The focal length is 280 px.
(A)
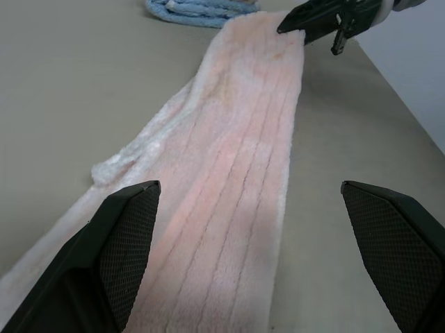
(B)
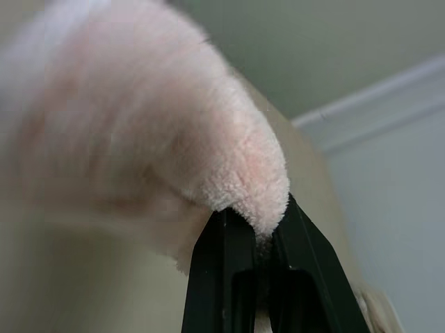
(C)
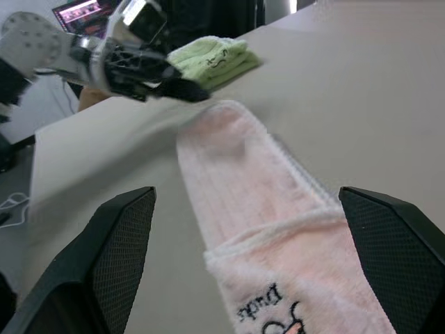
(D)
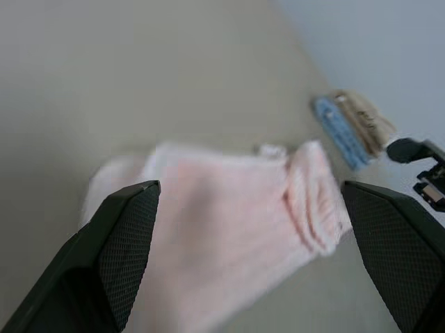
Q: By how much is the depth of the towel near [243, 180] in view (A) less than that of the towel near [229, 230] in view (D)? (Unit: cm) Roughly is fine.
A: 4 centimetres.
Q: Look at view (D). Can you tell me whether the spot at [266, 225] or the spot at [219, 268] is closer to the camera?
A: The spot at [219, 268].
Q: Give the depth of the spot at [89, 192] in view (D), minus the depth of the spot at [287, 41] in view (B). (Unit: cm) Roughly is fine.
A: -69 centimetres.
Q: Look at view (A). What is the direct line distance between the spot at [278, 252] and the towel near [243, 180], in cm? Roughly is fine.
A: 5 centimetres.
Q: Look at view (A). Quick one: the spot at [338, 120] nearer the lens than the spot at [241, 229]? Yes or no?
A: No.
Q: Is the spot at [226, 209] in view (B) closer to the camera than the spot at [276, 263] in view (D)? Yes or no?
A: Yes.
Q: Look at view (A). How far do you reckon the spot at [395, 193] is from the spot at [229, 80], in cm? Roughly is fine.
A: 19 centimetres.
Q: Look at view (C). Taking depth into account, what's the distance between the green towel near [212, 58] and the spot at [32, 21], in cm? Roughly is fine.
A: 28 centimetres.
